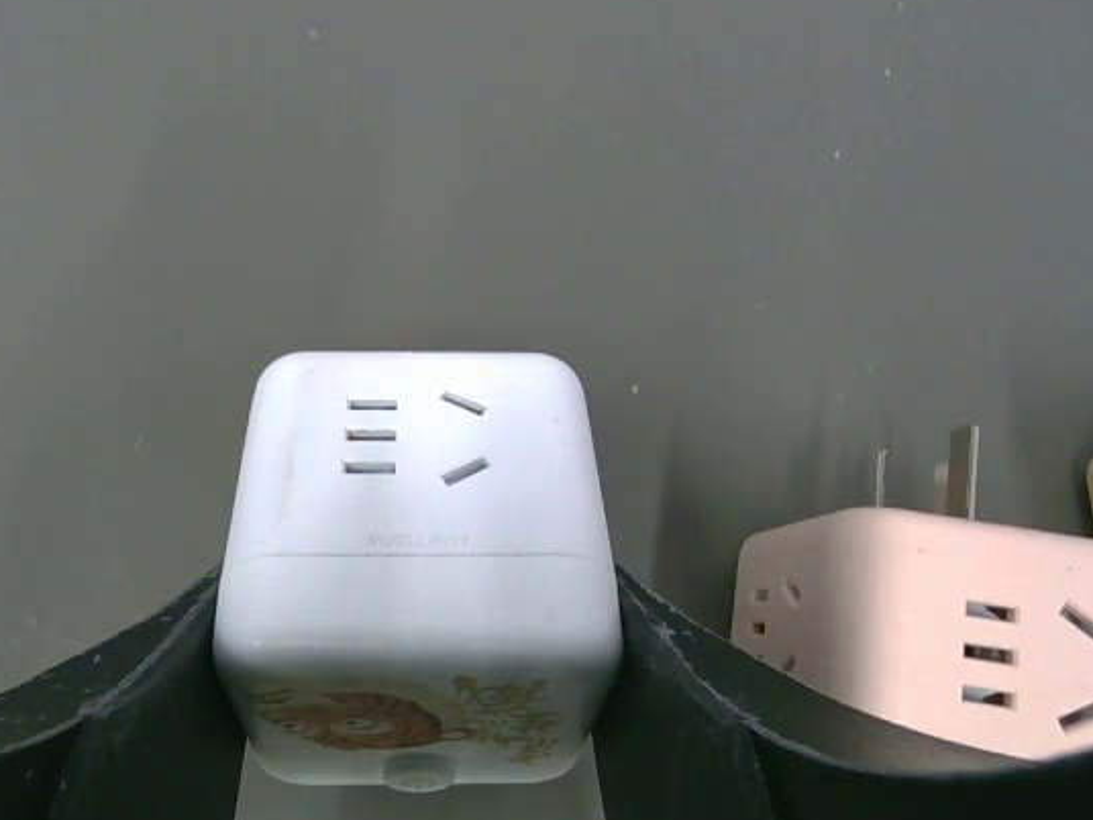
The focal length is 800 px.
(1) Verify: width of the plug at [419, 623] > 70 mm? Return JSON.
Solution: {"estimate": false}
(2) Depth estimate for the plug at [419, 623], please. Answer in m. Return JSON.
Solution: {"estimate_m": 0.105}
